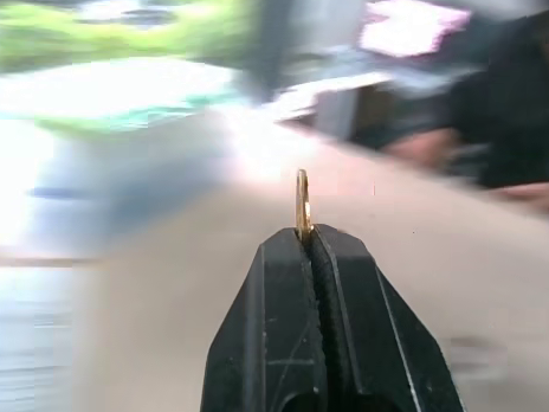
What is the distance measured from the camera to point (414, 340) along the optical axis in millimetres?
64

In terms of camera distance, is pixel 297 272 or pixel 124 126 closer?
pixel 297 272

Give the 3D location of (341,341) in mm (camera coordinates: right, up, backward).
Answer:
(9, -19, -64)

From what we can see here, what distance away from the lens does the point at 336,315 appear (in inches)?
2.68

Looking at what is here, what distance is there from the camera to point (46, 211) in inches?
14.13

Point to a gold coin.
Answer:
(302, 203)

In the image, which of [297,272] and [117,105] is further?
[117,105]

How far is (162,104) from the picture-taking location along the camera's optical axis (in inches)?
17.21

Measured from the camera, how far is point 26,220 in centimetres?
34.7

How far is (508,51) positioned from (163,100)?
2.673ft

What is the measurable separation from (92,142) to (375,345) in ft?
1.20

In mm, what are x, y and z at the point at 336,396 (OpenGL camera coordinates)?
(8, -25, -61)

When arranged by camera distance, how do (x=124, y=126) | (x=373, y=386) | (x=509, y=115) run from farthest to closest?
(x=509, y=115), (x=124, y=126), (x=373, y=386)

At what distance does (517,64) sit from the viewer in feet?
3.12

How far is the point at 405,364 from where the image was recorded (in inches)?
2.39

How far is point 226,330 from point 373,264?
26 millimetres

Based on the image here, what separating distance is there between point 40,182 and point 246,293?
33.6cm

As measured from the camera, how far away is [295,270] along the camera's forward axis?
0.246 feet
